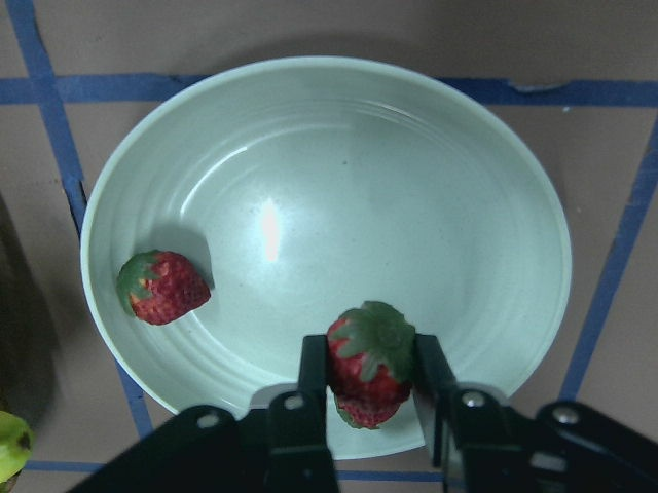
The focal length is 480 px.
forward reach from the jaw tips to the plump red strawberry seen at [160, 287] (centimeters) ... 3.5
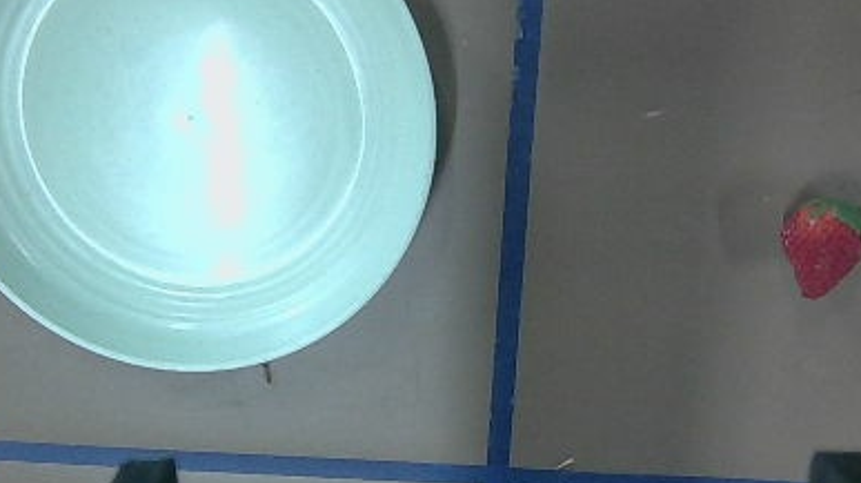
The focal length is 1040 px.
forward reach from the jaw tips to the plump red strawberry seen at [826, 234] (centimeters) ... 24.1
